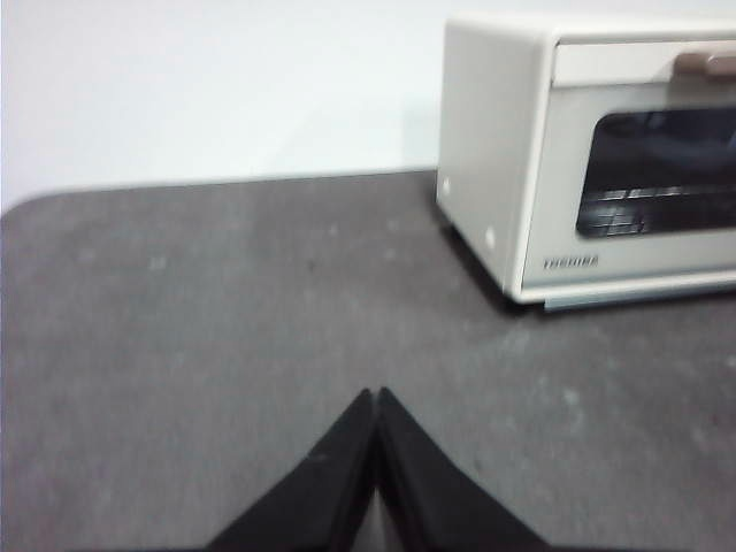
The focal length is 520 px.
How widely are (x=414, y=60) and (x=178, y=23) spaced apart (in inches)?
11.49

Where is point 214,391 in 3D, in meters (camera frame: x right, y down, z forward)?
(-0.104, 0.074, 0.335)

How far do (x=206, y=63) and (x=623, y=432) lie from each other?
0.60 meters

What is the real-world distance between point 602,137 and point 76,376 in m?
0.37

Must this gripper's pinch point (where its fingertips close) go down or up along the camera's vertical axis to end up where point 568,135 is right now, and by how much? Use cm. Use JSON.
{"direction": "up", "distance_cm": 11.6}

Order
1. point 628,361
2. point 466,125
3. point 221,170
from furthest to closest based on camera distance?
point 221,170 > point 466,125 > point 628,361

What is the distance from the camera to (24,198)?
66.7cm

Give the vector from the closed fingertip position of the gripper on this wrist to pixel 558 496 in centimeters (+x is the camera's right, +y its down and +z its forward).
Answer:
(9.0, 8.1, 14.0)

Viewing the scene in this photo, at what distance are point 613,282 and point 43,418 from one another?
389mm

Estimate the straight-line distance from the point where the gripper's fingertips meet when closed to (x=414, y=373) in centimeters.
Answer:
22.9

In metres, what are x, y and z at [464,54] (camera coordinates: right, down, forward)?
(0.071, -0.181, 0.427)

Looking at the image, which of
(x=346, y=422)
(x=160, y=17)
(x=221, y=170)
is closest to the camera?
(x=346, y=422)

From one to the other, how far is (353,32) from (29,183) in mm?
457

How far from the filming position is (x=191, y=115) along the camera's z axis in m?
0.67

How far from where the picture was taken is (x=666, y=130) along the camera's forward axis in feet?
1.09

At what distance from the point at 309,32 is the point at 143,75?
210 millimetres

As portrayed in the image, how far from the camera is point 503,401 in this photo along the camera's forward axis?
324 mm

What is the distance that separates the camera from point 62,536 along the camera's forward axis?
0.24 m

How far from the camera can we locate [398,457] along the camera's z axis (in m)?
0.09

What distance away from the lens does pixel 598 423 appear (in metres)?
0.31

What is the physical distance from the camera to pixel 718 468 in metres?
0.28

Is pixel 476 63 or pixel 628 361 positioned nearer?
pixel 628 361

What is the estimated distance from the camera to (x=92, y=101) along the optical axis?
0.64 m

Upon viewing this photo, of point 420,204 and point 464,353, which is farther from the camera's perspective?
point 420,204

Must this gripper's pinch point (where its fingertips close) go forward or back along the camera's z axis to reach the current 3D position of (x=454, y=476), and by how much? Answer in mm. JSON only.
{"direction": "back", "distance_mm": 43}

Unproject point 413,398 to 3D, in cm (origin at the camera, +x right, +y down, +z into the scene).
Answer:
(2.3, 7.6, 32.7)

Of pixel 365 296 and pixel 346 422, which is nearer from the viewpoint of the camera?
pixel 346 422
